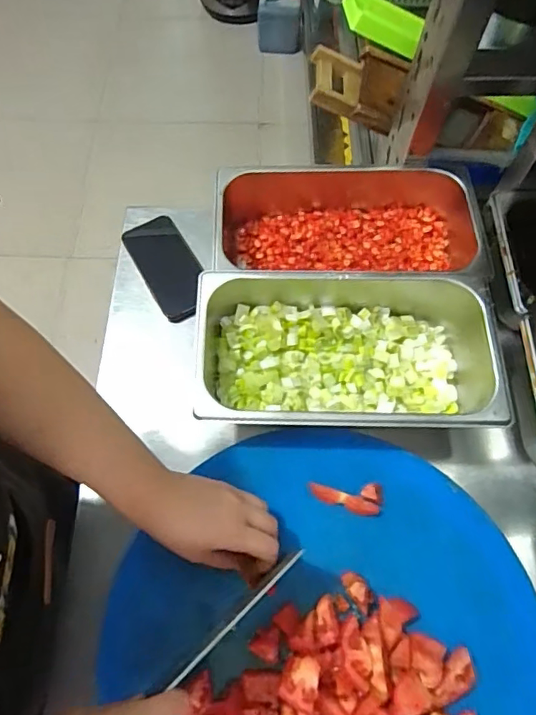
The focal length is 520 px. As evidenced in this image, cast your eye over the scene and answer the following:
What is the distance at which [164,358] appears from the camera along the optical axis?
0.660 meters

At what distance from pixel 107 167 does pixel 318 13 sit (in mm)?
1061

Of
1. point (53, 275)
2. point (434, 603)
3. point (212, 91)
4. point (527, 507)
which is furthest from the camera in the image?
point (212, 91)

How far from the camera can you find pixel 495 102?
77.7 centimetres

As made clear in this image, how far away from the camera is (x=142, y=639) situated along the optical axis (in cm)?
51.1

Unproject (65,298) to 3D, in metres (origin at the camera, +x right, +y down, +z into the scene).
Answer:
(-0.683, -0.202, 1.705)

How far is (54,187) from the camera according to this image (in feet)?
7.439

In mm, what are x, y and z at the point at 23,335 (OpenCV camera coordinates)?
(-181, -17, 375)

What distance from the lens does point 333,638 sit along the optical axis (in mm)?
490

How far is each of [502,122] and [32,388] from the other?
2.554ft

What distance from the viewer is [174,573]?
539 millimetres

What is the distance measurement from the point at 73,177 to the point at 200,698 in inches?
88.98

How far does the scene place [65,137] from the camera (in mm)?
2155

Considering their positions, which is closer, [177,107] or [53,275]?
[53,275]

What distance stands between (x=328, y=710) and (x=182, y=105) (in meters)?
2.029

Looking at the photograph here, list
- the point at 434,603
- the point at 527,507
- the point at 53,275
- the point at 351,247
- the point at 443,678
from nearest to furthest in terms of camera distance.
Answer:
the point at 443,678 < the point at 434,603 < the point at 527,507 < the point at 351,247 < the point at 53,275

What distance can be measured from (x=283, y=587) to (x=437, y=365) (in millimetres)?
308

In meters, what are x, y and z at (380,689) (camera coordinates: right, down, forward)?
(0.094, 0.280, 0.471)

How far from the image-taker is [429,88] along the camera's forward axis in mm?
583

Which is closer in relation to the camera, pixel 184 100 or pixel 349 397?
pixel 349 397

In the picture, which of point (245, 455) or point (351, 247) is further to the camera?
point (351, 247)

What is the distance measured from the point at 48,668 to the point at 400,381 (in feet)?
1.543

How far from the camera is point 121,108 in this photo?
2.055 meters
